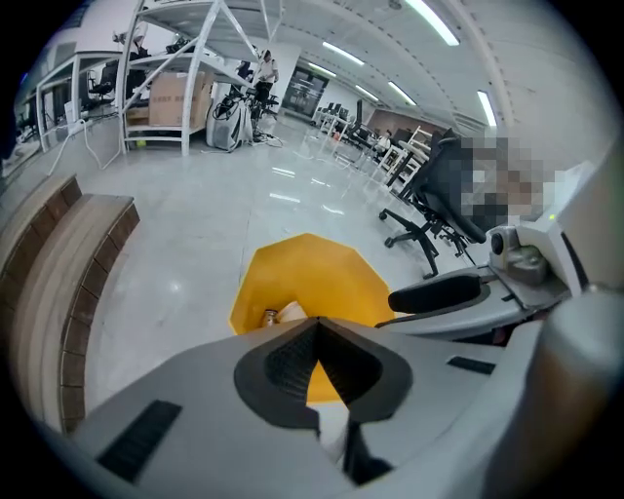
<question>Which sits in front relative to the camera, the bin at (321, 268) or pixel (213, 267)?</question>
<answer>Going with the bin at (321, 268).</answer>
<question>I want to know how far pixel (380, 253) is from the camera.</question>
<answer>That's 83.7 cm.</answer>
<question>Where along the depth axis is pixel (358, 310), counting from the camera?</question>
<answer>The camera is 29.2 cm from pixel (358, 310).</answer>
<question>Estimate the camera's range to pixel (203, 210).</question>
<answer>Approximately 52.8 cm.</answer>
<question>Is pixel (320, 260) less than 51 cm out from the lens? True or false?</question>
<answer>True</answer>
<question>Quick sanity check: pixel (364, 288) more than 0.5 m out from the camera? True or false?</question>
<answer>False</answer>
